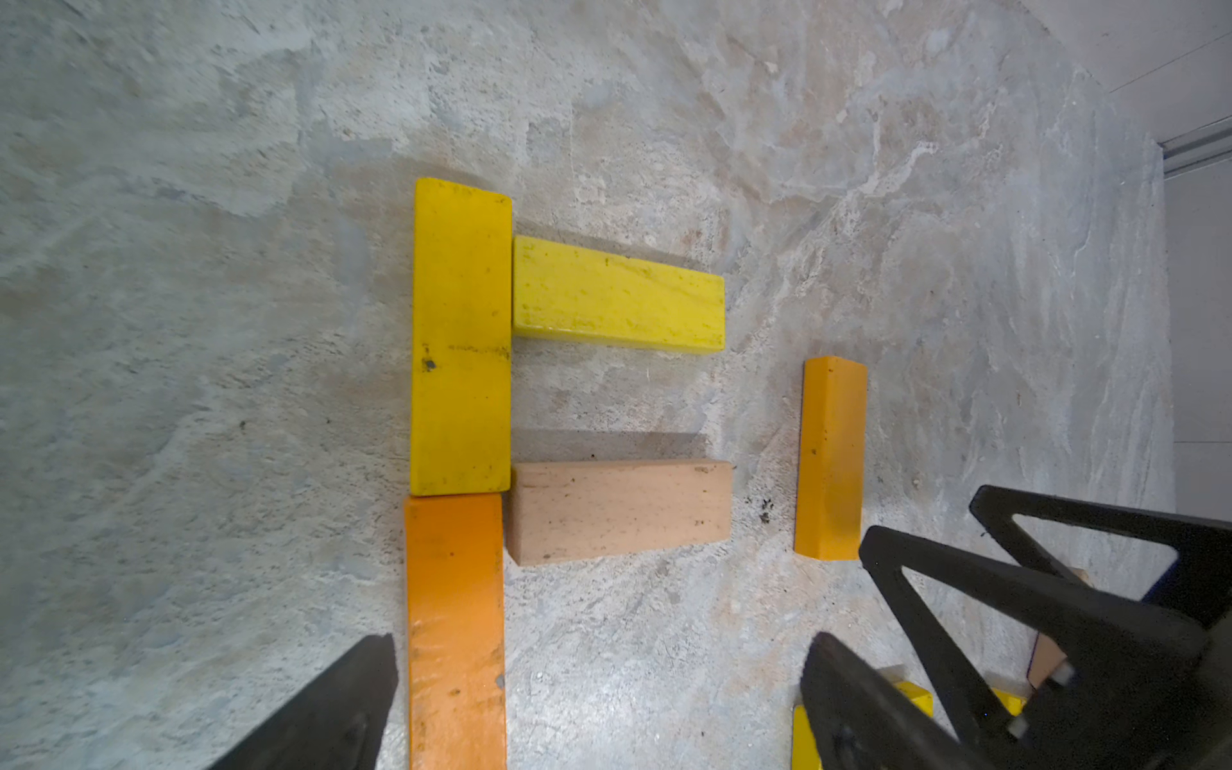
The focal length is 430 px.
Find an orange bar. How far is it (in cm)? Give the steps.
Position in the image: (453, 627)
Endpoints: (407, 633), (503, 631)
Size in pixels = √((503 − 407)² + (633 − 631)²) = 96 px
Real size ≈ 2.7 cm
Distance from the camera = focal length × real size ÷ size in pixels = 430 × 2.7 ÷ 96 = 12.1 cm
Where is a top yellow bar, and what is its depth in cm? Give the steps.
Position in the image: (617, 293)
Endpoints: (614, 344), (623, 256)
Size in pixels = √((623 − 614)² + (344 − 256)²) = 88 px
Real size ≈ 3.0 cm
Distance from the camera = focal length × real size ÷ size in pixels = 430 × 3.0 ÷ 88 = 14.7 cm
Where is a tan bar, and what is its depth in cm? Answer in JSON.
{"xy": [617, 511], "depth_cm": 14.9}
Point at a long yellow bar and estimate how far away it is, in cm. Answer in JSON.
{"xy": [460, 338], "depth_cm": 12.9}
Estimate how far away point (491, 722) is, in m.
0.131
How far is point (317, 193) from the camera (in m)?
0.126
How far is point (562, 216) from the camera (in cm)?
16.0
